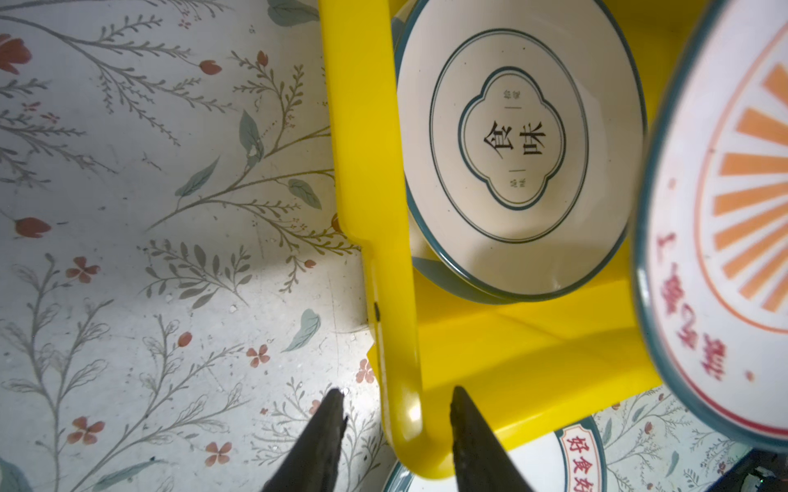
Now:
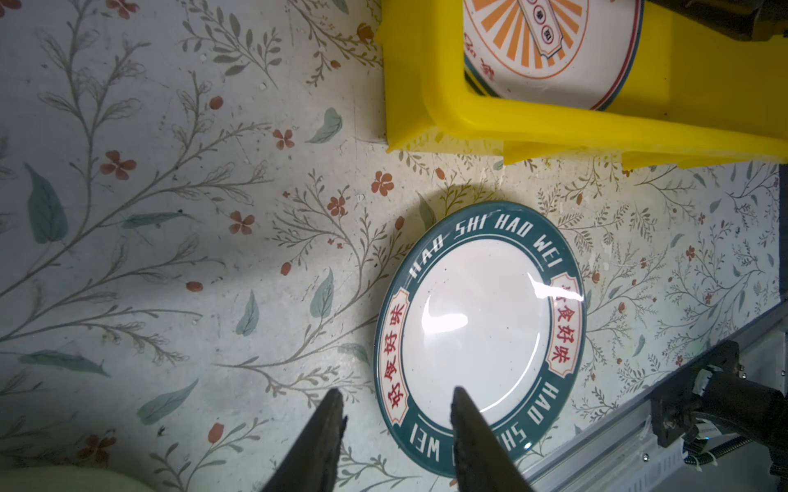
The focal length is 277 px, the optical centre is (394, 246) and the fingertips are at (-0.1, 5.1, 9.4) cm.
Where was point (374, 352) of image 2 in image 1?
out of view
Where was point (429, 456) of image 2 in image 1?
out of view
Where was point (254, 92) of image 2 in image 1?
[224, 317]
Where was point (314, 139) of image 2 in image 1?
[291, 346]
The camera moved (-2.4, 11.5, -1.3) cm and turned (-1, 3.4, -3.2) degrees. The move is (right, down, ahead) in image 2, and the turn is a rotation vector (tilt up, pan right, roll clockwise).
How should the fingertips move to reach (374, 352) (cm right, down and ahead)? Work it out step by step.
In image 1: out of view, so can't triangulate
Depth ~ 17.5 cm
Right of the camera ~ -1.2 cm
Down from the camera ~ 6.3 cm
Offset = (right, down, depth) - fingertips = (-1.2, 6.3, 17.5) - (-0.1, 5.1, 9.4) = (-1.1, 1.2, 8.1) cm
Between the fingers? no
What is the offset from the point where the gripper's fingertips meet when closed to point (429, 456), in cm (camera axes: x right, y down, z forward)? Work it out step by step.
In image 1: out of view, so can't triangulate
Depth ~ 19.6 cm
Right of the camera ~ 2.5 cm
Down from the camera ~ 13.9 cm
Offset = (right, down, depth) - fingertips = (2.5, 13.9, 19.6) - (-0.1, 5.1, 9.4) = (2.6, 8.8, 10.2) cm
Between the fingers? no
